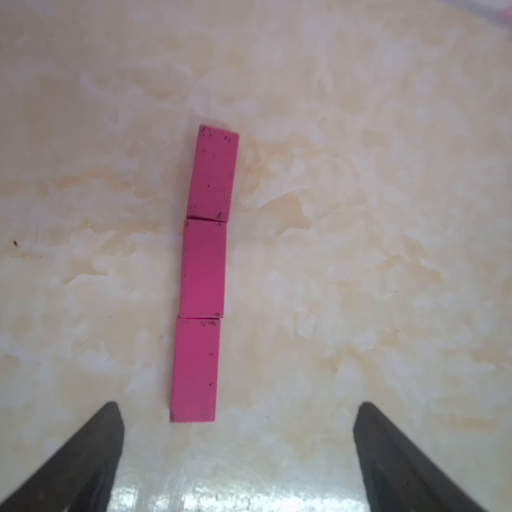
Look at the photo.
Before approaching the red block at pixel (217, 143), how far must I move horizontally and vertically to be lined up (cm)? left: 1.5 and up: 6.3
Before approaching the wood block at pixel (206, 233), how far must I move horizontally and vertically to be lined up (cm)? left: 2.2 and up: 1.4
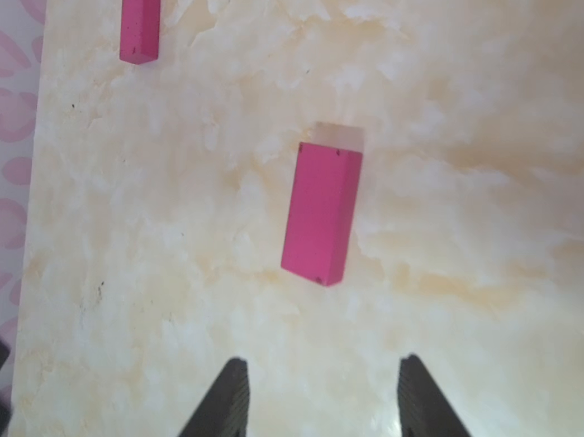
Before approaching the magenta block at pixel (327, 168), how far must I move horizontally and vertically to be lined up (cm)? right: 0.4 and up: 0.8
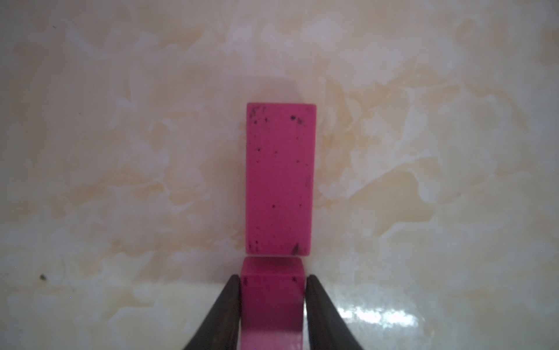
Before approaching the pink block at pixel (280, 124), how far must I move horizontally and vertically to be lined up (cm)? right: 0.3 and up: 6.9
